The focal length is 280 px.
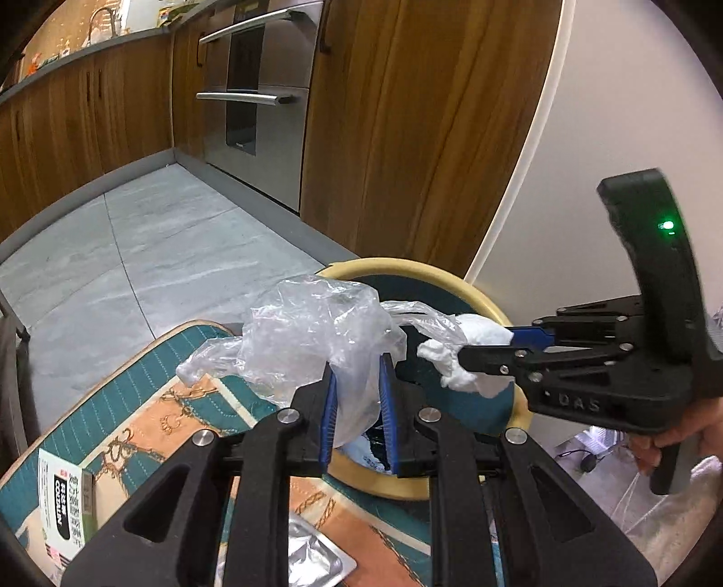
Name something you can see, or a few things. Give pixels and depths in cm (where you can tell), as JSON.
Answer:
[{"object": "white wall", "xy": [632, 113]}, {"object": "tissue", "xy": [485, 332], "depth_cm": 17.0}, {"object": "printed box", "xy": [63, 501]}, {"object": "crumpled clear plastic bag", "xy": [312, 330]}, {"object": "trash bin", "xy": [456, 276]}]

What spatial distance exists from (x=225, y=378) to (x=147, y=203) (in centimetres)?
104.7

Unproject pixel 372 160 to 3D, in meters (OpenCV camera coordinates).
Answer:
(0.026, -0.241, 0.452)

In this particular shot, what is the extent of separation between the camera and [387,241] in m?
0.525

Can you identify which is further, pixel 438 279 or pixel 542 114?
pixel 438 279

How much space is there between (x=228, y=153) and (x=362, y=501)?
94.5 centimetres

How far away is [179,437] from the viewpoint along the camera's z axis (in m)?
0.173

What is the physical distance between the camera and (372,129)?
416mm

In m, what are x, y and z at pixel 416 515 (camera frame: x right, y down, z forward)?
(0.046, 0.171, 0.164)

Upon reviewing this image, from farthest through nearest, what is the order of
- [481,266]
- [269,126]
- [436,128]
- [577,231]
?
[269,126] → [436,128] → [481,266] → [577,231]

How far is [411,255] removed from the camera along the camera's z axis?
1.653 ft

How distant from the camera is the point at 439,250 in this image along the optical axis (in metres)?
0.458

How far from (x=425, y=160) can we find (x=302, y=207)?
34.9cm

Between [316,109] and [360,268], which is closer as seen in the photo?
[360,268]

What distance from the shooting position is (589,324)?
12.6 cm

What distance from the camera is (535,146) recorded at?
0.198 metres

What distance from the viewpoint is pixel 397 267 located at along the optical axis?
327 millimetres

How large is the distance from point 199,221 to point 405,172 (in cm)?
69.6
